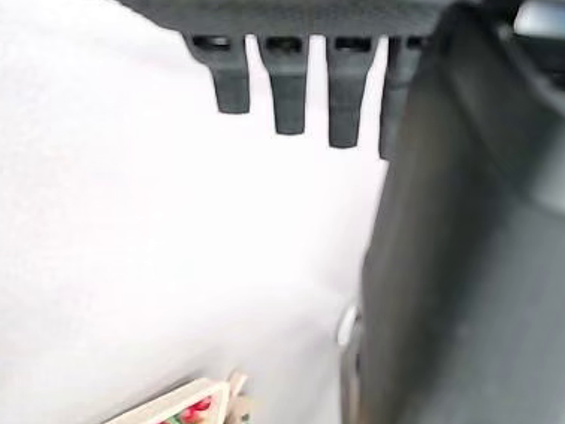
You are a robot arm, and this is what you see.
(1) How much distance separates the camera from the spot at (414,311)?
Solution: about 0.076 m
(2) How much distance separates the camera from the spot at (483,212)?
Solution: about 0.061 m
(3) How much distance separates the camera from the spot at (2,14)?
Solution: about 0.559 m
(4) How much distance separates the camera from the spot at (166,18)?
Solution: about 0.088 m
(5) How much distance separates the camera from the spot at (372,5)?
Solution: about 0.072 m
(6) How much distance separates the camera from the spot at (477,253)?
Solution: about 0.064 m
